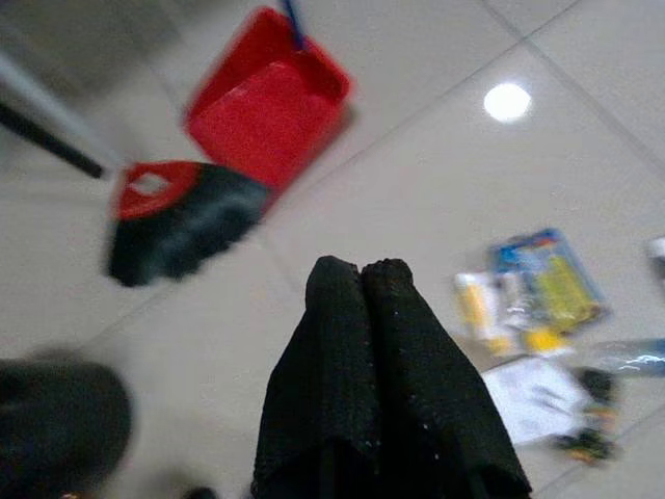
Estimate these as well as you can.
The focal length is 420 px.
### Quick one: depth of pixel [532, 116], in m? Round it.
0.69

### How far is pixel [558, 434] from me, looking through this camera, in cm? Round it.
55

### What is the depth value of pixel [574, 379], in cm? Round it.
56

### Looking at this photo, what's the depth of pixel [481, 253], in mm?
642

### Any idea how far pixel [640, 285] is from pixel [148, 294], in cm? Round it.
77

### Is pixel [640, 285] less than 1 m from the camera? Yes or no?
Yes

